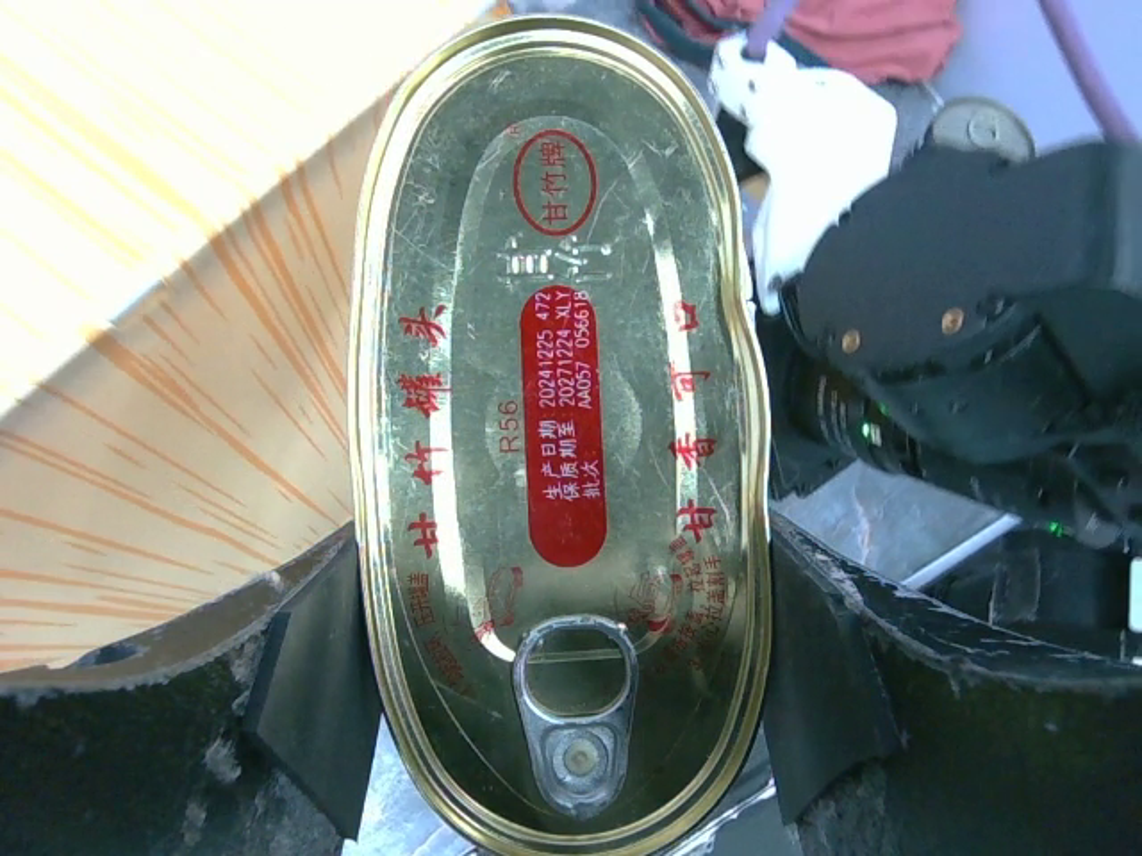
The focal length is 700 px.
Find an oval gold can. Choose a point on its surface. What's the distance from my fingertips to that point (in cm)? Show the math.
Where the fingertips would meet: at (570, 517), depth ~ 14.9 cm
Oval gold can: at (562, 357), depth ~ 11.9 cm
Forward = object depth - fingertip depth = 11.9 - 14.9 = -3.0 cm
Right of the fingertips ~ -0.1 cm
Down from the fingertips ~ -3.1 cm
Straight-line distance = sqrt(forward**2 + right**2 + down**2) = sqrt((-3.0)**2 + (-0.1)**2 + (-3.1)**2) = 4.3 cm
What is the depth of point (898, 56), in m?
0.607
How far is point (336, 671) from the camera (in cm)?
10.2
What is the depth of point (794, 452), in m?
0.271
